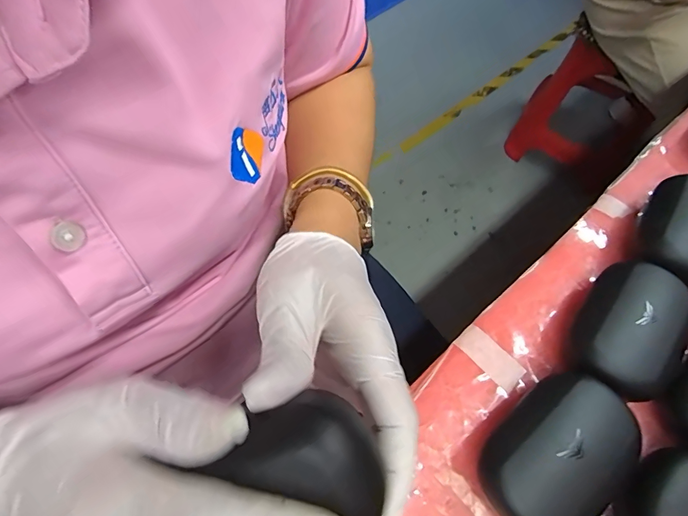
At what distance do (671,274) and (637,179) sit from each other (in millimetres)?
116

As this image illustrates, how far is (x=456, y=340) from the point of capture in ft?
0.820

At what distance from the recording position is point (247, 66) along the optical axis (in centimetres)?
19.5

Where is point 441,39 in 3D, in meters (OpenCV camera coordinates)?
(0.515, -1.128, 2.131)

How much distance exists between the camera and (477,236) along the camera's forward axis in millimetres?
1132

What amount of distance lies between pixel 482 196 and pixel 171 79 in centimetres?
112.6

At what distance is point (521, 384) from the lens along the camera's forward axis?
23.2 cm

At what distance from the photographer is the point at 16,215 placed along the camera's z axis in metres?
0.159

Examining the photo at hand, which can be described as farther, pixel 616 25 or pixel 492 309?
pixel 616 25

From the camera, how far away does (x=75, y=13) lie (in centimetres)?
12.5

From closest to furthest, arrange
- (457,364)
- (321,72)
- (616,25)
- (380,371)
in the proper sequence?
(380,371)
(457,364)
(321,72)
(616,25)

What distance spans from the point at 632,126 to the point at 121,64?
4.072 ft

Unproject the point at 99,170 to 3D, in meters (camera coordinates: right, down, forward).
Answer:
(-0.097, -0.034, 0.169)

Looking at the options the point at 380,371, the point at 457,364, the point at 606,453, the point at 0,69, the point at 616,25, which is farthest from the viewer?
the point at 616,25

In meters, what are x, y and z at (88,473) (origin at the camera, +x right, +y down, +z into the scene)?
(-0.085, 0.072, 0.136)

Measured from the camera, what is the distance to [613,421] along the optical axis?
0.617ft

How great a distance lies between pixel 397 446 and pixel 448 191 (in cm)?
110.3

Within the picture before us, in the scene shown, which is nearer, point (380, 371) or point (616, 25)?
point (380, 371)

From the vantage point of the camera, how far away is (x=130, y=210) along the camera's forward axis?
18.3 cm

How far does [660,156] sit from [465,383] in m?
0.262

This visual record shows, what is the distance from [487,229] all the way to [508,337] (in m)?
0.941

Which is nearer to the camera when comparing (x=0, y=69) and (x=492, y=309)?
(x=0, y=69)

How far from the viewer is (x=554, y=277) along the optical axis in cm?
26.7
